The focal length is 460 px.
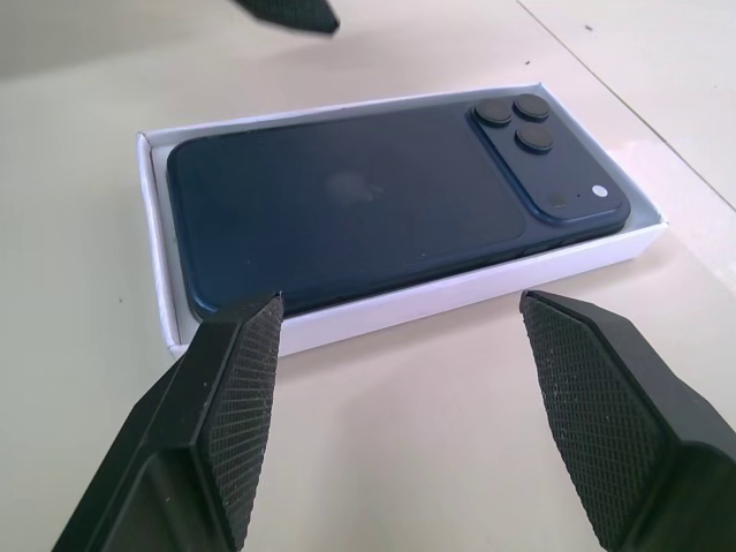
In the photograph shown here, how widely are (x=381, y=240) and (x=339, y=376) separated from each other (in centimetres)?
4.6

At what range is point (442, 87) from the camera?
23.9cm

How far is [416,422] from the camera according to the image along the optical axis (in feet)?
0.443

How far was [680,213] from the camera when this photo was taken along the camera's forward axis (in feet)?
0.663

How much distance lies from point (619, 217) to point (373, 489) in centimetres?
13.2

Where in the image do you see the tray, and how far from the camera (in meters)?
(162, 264), 0.138 meters

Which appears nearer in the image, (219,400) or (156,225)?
(219,400)

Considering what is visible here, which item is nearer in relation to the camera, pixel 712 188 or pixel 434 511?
pixel 434 511

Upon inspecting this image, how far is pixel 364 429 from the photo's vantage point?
132 millimetres

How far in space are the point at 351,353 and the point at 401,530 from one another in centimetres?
5.2

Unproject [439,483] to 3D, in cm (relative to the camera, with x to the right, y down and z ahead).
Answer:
(2.0, 5.7, 12.5)

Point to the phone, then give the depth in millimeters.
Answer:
(369,202), 159 millimeters

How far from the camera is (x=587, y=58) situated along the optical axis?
0.274 metres

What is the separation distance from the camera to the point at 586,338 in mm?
75

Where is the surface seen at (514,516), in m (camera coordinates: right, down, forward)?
(0.038, 0.063, 0.118)

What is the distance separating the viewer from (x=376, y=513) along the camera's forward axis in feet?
0.391

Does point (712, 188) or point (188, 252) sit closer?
point (188, 252)

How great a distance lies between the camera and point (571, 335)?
80mm

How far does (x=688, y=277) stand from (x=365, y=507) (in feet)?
0.507
